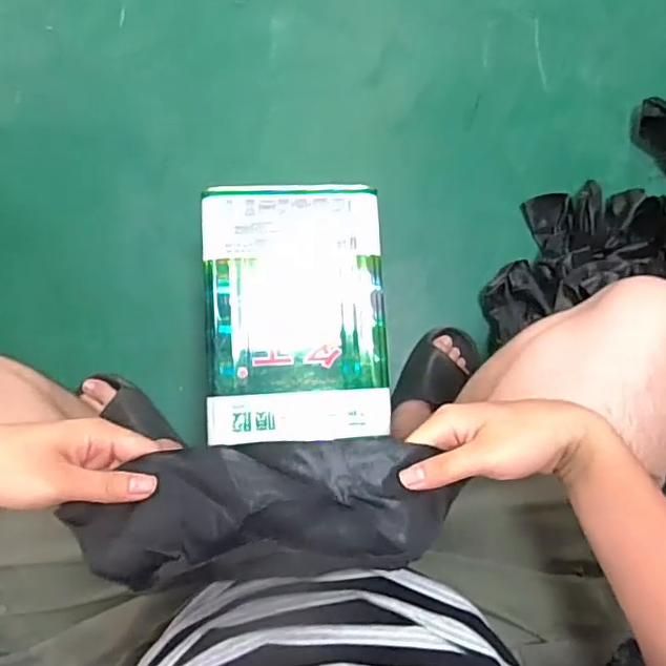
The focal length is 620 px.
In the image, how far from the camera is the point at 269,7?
1056mm

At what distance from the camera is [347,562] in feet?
1.295

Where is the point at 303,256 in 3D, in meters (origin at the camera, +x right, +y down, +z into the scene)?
(-0.038, -0.097, 0.791)

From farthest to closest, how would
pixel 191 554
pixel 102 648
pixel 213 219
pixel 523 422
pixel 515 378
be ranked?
pixel 213 219 → pixel 515 378 → pixel 102 648 → pixel 523 422 → pixel 191 554

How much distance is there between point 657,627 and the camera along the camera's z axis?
16.63 inches

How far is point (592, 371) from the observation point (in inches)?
22.05

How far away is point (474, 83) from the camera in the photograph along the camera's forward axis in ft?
3.442

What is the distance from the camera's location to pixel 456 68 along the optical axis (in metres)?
1.058

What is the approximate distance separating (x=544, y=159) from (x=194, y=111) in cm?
59.8

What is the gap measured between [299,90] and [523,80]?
0.390 metres

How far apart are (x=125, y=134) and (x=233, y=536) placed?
82.2 centimetres

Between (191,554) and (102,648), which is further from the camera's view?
(102,648)

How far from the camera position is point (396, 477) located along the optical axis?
0.439 m

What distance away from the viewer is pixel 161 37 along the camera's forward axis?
103.2 cm

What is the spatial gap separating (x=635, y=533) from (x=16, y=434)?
0.416 m

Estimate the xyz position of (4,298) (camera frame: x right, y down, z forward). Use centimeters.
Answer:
(-51.8, -5.4, 97.6)

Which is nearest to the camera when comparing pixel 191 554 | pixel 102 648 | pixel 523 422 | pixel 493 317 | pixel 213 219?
pixel 191 554

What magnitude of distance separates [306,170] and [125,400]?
0.466 metres

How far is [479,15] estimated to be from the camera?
1086 mm

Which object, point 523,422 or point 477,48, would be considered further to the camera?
point 477,48

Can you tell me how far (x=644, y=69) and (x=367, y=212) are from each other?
64.0cm

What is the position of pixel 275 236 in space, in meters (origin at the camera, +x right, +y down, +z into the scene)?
(-0.073, -0.123, 0.789)
